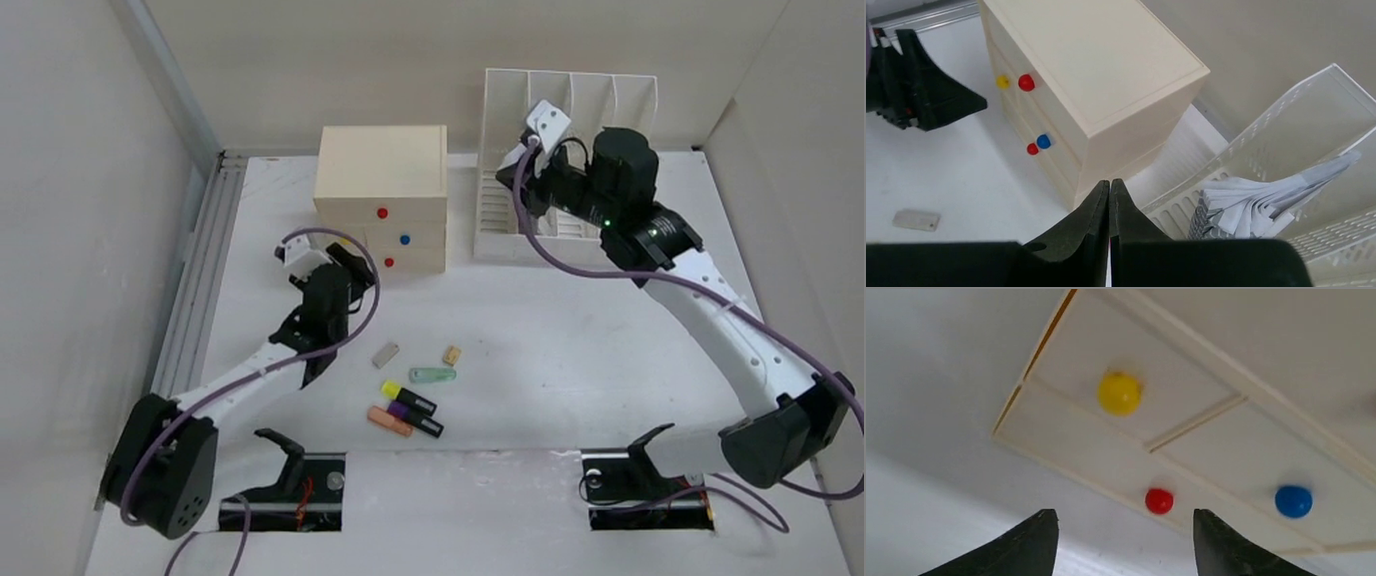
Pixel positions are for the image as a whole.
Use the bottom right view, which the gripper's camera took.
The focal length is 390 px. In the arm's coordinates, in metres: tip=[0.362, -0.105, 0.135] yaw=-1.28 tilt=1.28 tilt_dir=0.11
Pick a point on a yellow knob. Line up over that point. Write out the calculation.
Yellow knob: at (1120, 393)
Going straight down, the gripper lands at: (1029, 556)
Offset right in the picture ≈ -0.002 m
Offset up in the picture ≈ 0.052 m
Picture right, in the arm's axes = (cos(yaw), sin(yaw)) = (cos(-1.28), sin(-1.28)) = (0.287, -0.958)
Picture up, in the arm's axes = (-sin(yaw), cos(yaw)) = (0.958, 0.287)
Move = offset right * picture right + offset up * picture up = -0.002 * (0.287, -0.958) + 0.052 * (0.958, 0.287) = (0.049, 0.017) m
Goal = tip + move = (0.362, -0.105) + (0.049, 0.017) = (0.411, -0.088) m
Distance to move = sqrt(0.049^2 + 0.017^2) = 0.052 m
Already lined up (within 0.02 m)? 0.052 >= 0.02, so no
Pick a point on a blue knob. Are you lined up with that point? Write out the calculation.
Blue knob: at (1292, 499)
Going straight down, the gripper lands at: (1029, 556)
Offset right in the picture ≈ 0.102 m
Offset up in the picture ≈ 0.021 m
Picture right, in the arm's axes = (cos(yaw), sin(yaw)) = (cos(-1.28), sin(-1.28)) = (0.287, -0.958)
Picture up, in the arm's axes = (-sin(yaw), cos(yaw)) = (0.958, 0.287)
Move = offset right * picture right + offset up * picture up = 0.102 * (0.287, -0.958) + 0.021 * (0.958, 0.287) = (0.049, -0.092) m
Goal = tip + move = (0.362, -0.105) + (0.049, -0.092) = (0.411, -0.197) m
Distance to move = sqrt(0.049^2 + (-0.092)^2) = 0.104 m
Lined up (within 0.02 m)? 0.104 >= 0.02, so no
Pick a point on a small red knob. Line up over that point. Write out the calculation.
Small red knob: at (1160, 499)
Going straight down, the gripper lands at: (1029, 556)
Offset right in the picture ≈ 0.070 m
Offset up in the picture ≈ 0.035 m
Picture right, in the arm's axes = (cos(yaw), sin(yaw)) = (cos(-1.28), sin(-1.28)) = (0.287, -0.958)
Picture up, in the arm's axes = (-sin(yaw), cos(yaw)) = (0.958, 0.287)
Move = offset right * picture right + offset up * picture up = 0.070 * (0.287, -0.958) + 0.035 * (0.958, 0.287) = (0.054, -0.057) m
Goal = tip + move = (0.362, -0.105) + (0.054, -0.057) = (0.416, -0.162) m
Distance to move = sqrt(0.054^2 + (-0.057)^2) = 0.079 m
Already lined up (within 0.02 m)? 0.079 >= 0.02, so no
